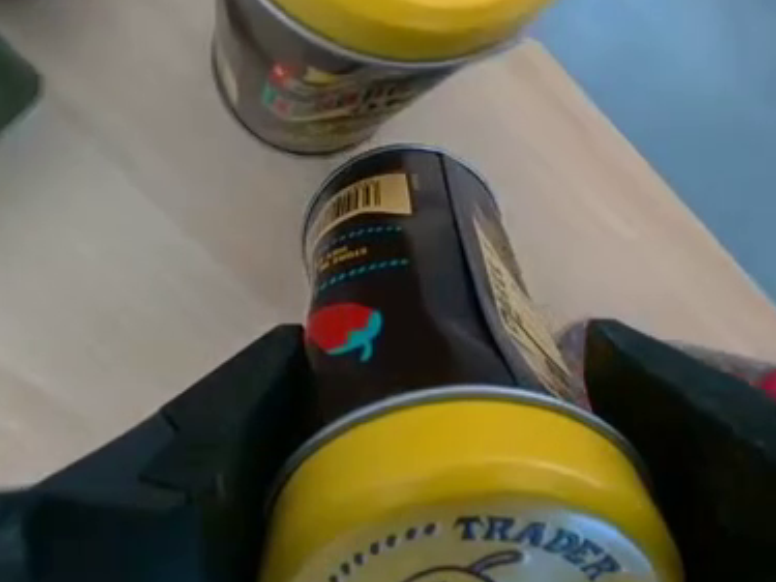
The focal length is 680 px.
**Question:** What's the left-right separation from the fingertips to the yellow-lidded jar at (427, 396)?
**Answer:** Left 0.6 centimetres.

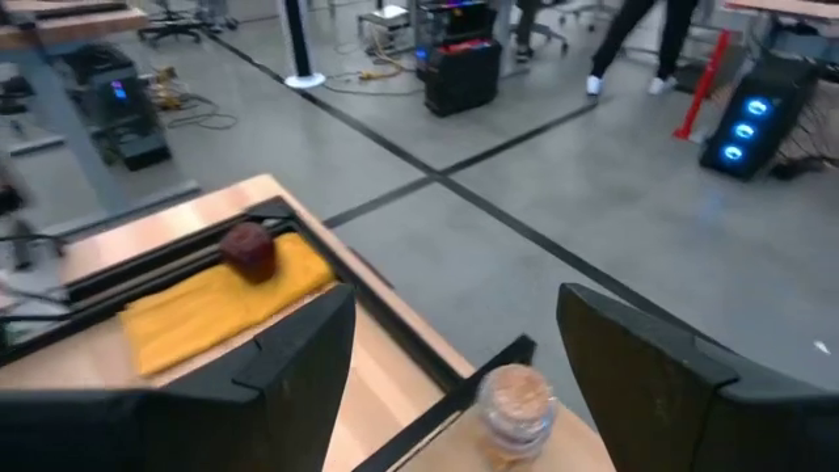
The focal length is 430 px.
**Question:** What's the left-right separation from the fingertips to the jar at (517, 407)?
**Answer:** Right 3.8 centimetres.

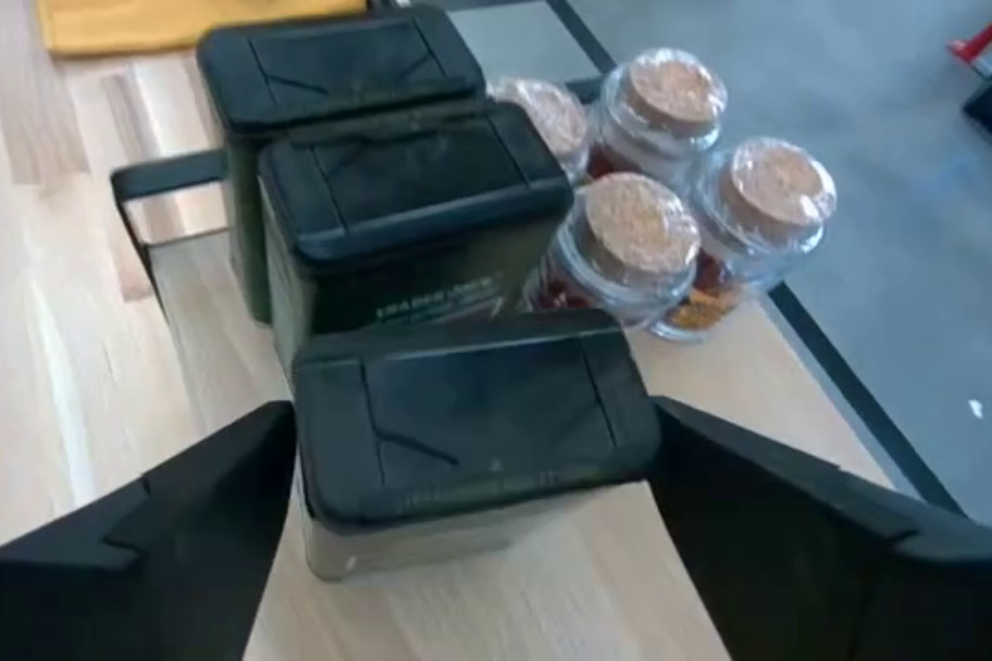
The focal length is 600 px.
**Question:** What's the left-right separation from the fingertips to the shelf board at (599, 588)?
**Answer:** Right 4.0 centimetres.

